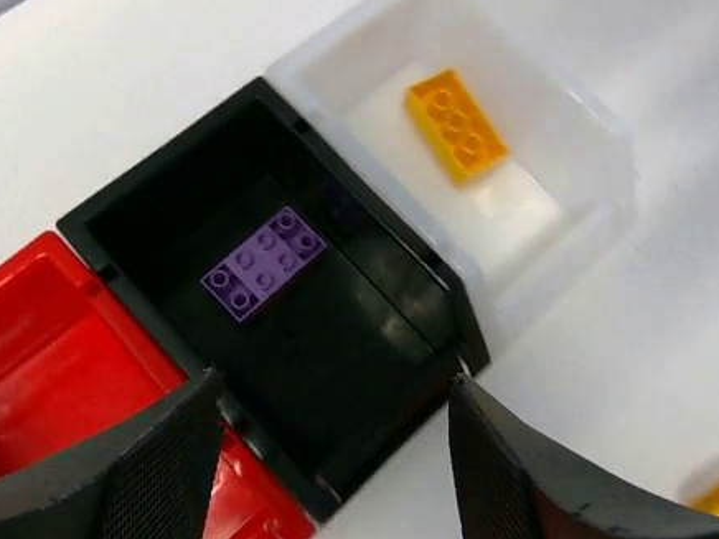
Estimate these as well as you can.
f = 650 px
1. Suppose the purple brick @ (x=264, y=262) is centered in the frame; which way should the camera turn to center the yellow brick @ (x=451, y=121) instead, right or left?
right
2. If this image were mirrored left-to-right, would the yellow brick @ (x=451, y=121) then be to the right or left of the purple brick @ (x=264, y=262)?
left
